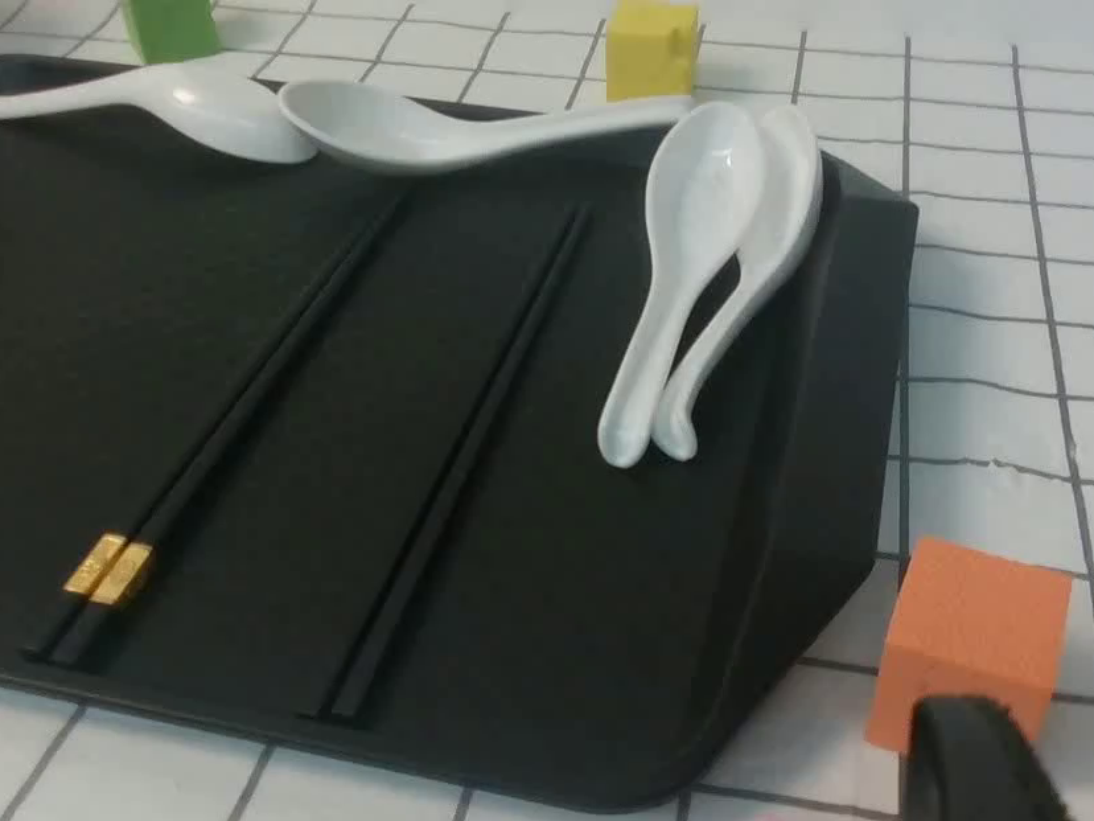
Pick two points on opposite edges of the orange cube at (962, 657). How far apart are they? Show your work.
Real size ≈ 3.1 cm
Opposite edges: (885, 638), (1056, 680)
Size in pixels = sqrt((1056 - 885)^2 + (680 - 638)^2) = 176 px
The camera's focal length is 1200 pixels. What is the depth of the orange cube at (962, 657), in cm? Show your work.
Depth = focal length * real size / size in pixels = 1200 * 3.1 / 176 = 21.1 cm
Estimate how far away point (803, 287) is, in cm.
35.4
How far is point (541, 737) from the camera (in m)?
0.272
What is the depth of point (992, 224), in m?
0.408
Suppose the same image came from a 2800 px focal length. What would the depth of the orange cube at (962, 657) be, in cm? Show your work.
Depth = focal length * real size / size in pixels = 2800 * 3.1 / 176 = 49.3 cm
